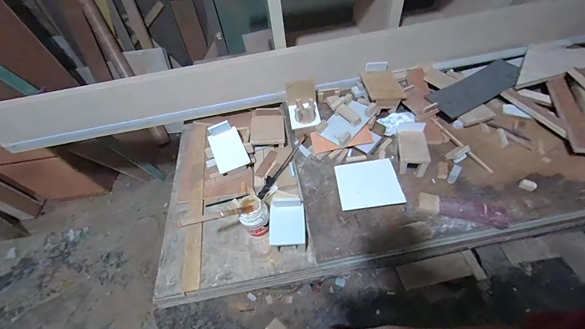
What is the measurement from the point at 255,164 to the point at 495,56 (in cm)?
97.6

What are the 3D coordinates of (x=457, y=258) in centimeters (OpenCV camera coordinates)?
(85.3, 48.7, 127.6)

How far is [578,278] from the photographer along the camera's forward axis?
1.248m

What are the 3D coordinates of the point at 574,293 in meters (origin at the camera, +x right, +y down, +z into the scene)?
(1.399, 0.642, 1.220)

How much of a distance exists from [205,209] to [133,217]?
1.343 m

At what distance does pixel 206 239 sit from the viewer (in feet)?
2.360

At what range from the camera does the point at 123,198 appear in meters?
1.877

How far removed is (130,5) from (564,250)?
317.7cm

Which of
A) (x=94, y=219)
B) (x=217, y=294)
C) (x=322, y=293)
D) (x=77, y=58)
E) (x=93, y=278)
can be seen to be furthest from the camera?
(x=77, y=58)

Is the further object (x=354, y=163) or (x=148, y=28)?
(x=148, y=28)

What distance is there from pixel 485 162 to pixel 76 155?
2.263m

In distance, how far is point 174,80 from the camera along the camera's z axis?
3.687ft

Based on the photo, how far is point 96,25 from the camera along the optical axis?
5.975 feet

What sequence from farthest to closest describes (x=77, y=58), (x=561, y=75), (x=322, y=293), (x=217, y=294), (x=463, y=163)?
1. (x=77, y=58)
2. (x=322, y=293)
3. (x=561, y=75)
4. (x=463, y=163)
5. (x=217, y=294)

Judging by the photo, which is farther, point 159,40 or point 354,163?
point 159,40

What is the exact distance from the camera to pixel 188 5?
210.1cm

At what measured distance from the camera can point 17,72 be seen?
1.332 metres

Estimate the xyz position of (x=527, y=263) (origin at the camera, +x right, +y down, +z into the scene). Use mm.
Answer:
(1224, 517, 1283)

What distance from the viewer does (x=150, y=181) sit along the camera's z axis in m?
1.942

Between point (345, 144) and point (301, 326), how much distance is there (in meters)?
1.025

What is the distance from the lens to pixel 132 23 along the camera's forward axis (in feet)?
6.377

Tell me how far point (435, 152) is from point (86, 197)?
2.302 meters

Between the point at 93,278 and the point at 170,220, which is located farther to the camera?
the point at 93,278
